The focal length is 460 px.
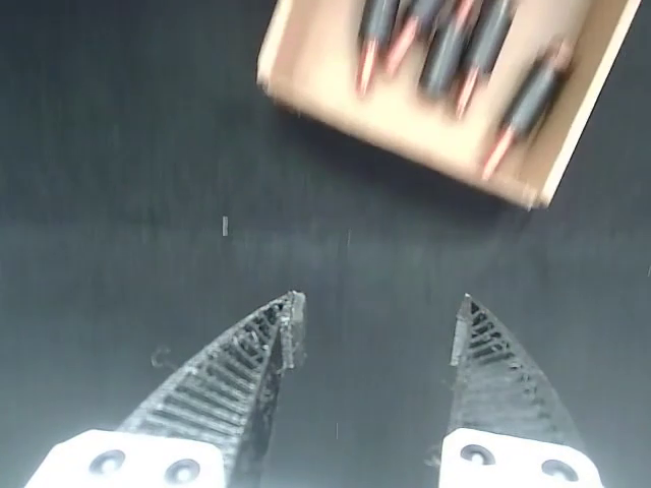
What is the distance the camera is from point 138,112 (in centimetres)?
27.0

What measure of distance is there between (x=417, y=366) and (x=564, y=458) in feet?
0.671

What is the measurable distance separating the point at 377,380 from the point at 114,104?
0.225m

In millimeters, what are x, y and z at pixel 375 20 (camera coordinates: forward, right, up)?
(255, 30, 119)

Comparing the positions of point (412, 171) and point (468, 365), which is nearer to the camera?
point (468, 365)

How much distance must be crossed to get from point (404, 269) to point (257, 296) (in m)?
0.088

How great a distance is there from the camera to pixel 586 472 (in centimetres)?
7.3

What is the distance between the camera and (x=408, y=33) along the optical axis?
255mm

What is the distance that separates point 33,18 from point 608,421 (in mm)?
411

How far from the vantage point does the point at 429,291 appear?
0.270 metres

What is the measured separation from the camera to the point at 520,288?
0.876 feet

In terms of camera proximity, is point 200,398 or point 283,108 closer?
point 200,398

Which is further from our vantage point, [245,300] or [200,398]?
[245,300]

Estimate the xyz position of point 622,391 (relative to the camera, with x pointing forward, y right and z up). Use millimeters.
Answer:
(267, 173, -89)

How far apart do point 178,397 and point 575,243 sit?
247mm

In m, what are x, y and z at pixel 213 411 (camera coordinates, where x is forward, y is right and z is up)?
(0.086, -0.020, -0.032)

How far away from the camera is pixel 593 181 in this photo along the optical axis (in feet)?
0.858

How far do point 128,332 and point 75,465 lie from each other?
22.4 cm

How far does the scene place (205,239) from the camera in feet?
0.899

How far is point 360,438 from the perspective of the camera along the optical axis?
0.915 feet

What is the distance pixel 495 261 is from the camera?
26.7 cm
